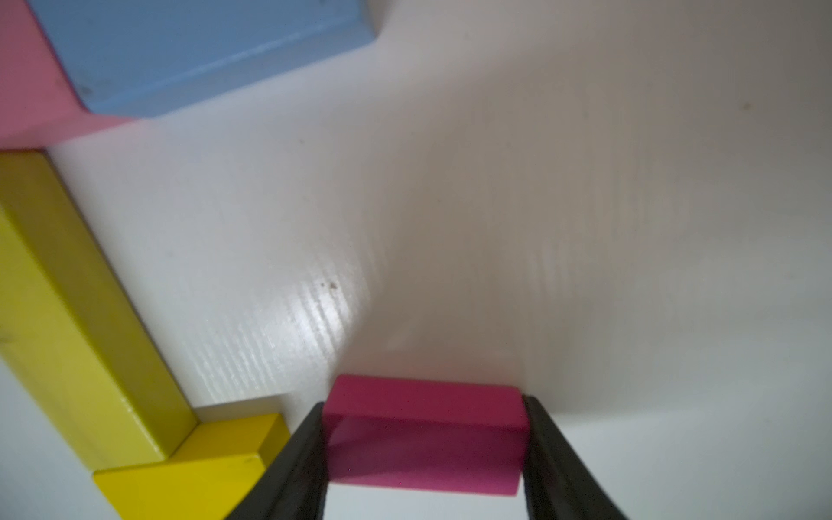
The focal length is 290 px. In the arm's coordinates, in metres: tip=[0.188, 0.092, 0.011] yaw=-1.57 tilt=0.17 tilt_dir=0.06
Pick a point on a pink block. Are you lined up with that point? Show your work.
Pink block: pixel (411, 434)
Where the gripper would land: (420, 423)
Gap right in the image ≈ -0.002 m
Gap up in the image ≈ 0.007 m (measured parallel to the ground, though from here the point appears below the landing spot)
Image right, in the arm's axes = (cos(yaw), sin(yaw)) = (cos(-1.57), sin(-1.57)) = (0.001, -1.000)
Image up, in the arm's axes = (-sin(yaw), cos(yaw)) = (1.000, 0.001)
Move = gap right * image right + gap up * image up = -0.002 * (0.001, -1.000) + 0.007 * (1.000, 0.001) = (0.007, 0.002) m
New position = tip + move = (0.188, 0.092) + (0.007, 0.002) = (0.195, 0.094) m
Length of the move = sqrt(0.007^2 + 0.002^2) = 0.007 m
Lined up (within 0.02 m)? 0.007 < 0.02, so yes
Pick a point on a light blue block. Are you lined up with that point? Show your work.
Light blue block: pixel (148, 56)
Where the gripper would land: (420, 423)
Gap right in the image ≈ -0.056 m
Gap up in the image ≈ 0.095 m
Image right, in the arm's axes = (cos(yaw), sin(yaw)) = (cos(-1.57), sin(-1.57)) = (0.001, -1.000)
Image up, in the arm's axes = (-sin(yaw), cos(yaw)) = (1.000, 0.001)
Move = gap right * image right + gap up * image up = -0.056 * (0.001, -1.000) + 0.095 * (1.000, 0.001) = (0.095, 0.056) m
New position = tip + move = (0.188, 0.092) + (0.095, 0.056) = (0.283, 0.148) m
Length of the move = sqrt(0.095^2 + 0.056^2) = 0.110 m
Lined up (within 0.02 m)? 0.110 >= 0.02, so no
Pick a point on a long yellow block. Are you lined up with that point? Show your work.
Long yellow block: pixel (79, 352)
Where the gripper would land: (420, 423)
Gap right in the image ≈ -0.096 m
Gap up in the image ≈ 0.028 m
Image right, in the arm's axes = (cos(yaw), sin(yaw)) = (cos(-1.57), sin(-1.57)) = (0.001, -1.000)
Image up, in the arm's axes = (-sin(yaw), cos(yaw)) = (1.000, 0.001)
Move = gap right * image right + gap up * image up = -0.096 * (0.001, -1.000) + 0.028 * (1.000, 0.001) = (0.028, 0.096) m
New position = tip + move = (0.188, 0.092) + (0.028, 0.096) = (0.216, 0.188) m
Length of the move = sqrt(0.028^2 + 0.096^2) = 0.100 m
Lined up (within 0.02 m)? 0.100 >= 0.02, so no
